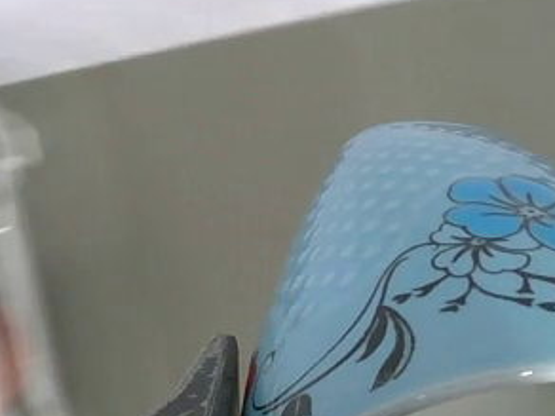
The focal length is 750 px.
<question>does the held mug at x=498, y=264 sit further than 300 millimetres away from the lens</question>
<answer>Nope.</answer>
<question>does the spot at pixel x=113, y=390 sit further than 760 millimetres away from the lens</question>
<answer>Nope.</answer>
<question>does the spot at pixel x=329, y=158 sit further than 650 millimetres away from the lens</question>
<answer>Nope.</answer>
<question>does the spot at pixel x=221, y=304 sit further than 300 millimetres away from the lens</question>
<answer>Yep.</answer>
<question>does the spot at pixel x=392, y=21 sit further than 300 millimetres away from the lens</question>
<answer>Yep.</answer>
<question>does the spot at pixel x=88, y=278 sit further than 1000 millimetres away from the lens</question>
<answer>Nope.</answer>
